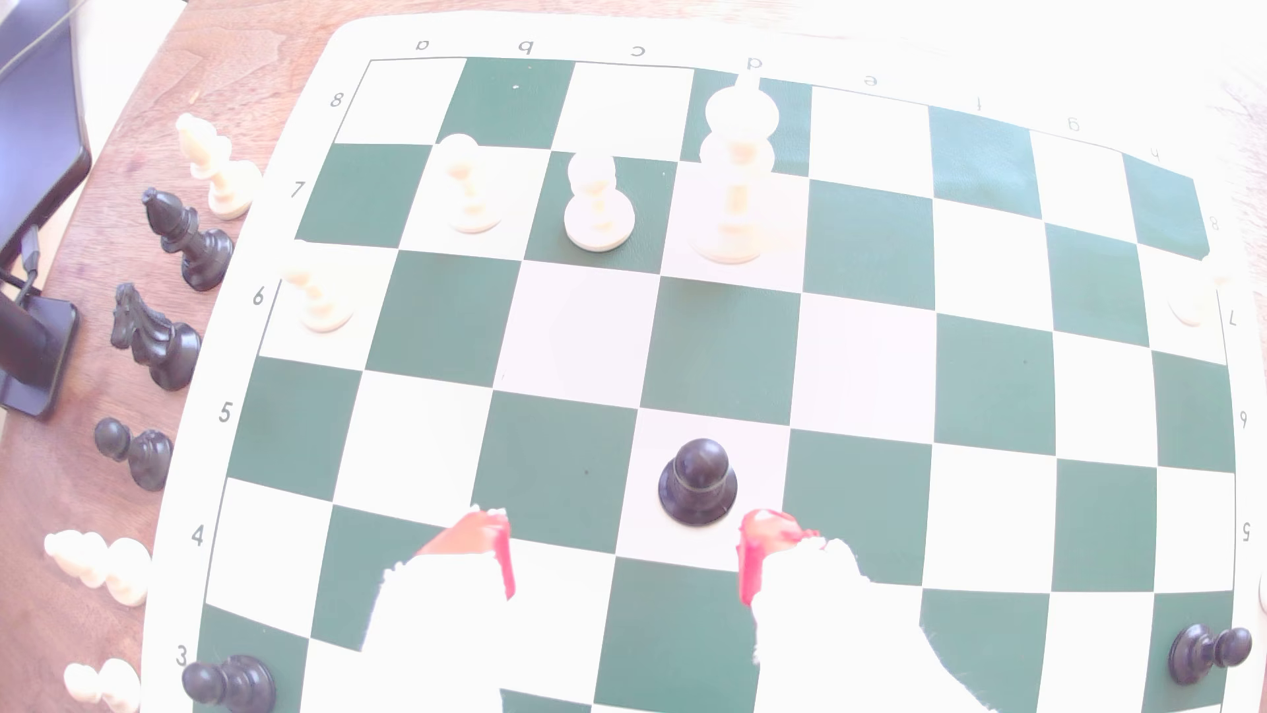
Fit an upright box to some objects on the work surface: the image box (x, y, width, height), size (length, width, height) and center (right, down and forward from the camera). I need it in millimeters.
white chess bishop: [44, 530, 107, 77], [19, 13, 44], [-148, 56, 169] mm
white chess bishop: [690, 73, 89, 191], [29, 17, 43], [25, -46, 200] mm

